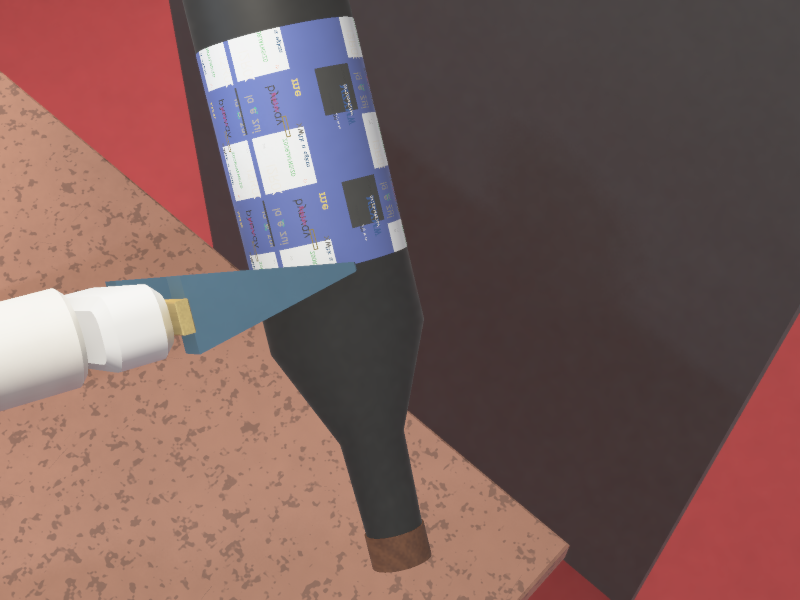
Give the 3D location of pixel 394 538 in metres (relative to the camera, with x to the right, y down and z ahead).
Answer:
(-0.003, 0.115, 0.627)

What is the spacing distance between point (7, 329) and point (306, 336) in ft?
0.436

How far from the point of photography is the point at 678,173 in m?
1.029

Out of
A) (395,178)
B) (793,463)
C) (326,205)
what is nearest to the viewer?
(326,205)

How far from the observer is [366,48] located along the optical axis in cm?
123.9

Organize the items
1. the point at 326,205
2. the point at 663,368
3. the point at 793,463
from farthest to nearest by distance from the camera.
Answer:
the point at 793,463 > the point at 663,368 > the point at 326,205

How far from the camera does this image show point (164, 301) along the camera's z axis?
53.8 centimetres

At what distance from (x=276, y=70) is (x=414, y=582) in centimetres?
45.0

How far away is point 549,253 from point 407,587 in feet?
1.453

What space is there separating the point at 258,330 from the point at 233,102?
1.432ft

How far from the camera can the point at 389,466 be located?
623mm

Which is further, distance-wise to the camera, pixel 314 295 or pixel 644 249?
pixel 644 249

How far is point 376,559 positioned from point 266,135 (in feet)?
0.693

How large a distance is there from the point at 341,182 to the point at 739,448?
137.5 centimetres

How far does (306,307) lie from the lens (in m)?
0.593

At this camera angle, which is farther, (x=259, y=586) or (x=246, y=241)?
(x=259, y=586)

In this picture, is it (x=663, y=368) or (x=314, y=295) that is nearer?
(x=314, y=295)

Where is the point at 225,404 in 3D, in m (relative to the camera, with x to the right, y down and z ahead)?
(-0.130, 0.078, 0.975)

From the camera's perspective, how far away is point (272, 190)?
23.13 inches

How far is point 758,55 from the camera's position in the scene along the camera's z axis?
88.4cm

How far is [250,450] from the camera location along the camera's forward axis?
0.957 metres

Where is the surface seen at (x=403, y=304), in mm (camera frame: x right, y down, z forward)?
(2, 2, 606)

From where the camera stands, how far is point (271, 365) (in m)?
0.993
